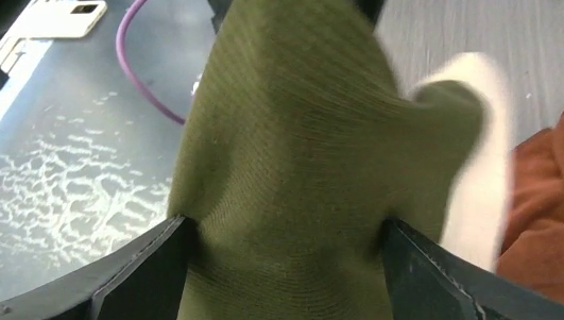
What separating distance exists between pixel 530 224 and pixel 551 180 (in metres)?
0.047

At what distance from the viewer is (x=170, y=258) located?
12.6 cm

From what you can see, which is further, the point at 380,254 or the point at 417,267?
the point at 380,254

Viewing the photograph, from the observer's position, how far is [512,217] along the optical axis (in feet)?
1.147

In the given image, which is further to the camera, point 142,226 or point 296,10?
point 142,226

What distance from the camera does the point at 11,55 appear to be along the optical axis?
76.4 centimetres

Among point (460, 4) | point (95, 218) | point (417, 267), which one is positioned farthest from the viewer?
point (460, 4)

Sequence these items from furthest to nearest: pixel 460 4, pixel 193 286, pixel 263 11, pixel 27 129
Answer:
1. pixel 27 129
2. pixel 460 4
3. pixel 193 286
4. pixel 263 11

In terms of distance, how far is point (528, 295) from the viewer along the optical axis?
0.082 m

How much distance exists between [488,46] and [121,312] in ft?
1.645

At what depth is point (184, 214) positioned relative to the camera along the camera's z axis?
13.4 centimetres

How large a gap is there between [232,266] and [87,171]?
1.560ft

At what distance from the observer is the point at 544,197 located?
352mm

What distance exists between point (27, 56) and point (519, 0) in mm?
718

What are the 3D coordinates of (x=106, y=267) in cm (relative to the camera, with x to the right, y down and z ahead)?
(-3.8, 2.3, 9.9)

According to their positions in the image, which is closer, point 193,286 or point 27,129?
point 193,286

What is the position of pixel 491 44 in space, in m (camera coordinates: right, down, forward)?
(0.227, -0.125, 0.495)

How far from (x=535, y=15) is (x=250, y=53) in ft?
1.700

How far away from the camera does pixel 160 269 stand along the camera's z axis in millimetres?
118

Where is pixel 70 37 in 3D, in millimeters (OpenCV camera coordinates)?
(-333, -192, 734)

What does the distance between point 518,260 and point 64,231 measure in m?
0.451

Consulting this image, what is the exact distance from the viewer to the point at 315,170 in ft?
0.357

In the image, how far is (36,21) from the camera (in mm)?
788
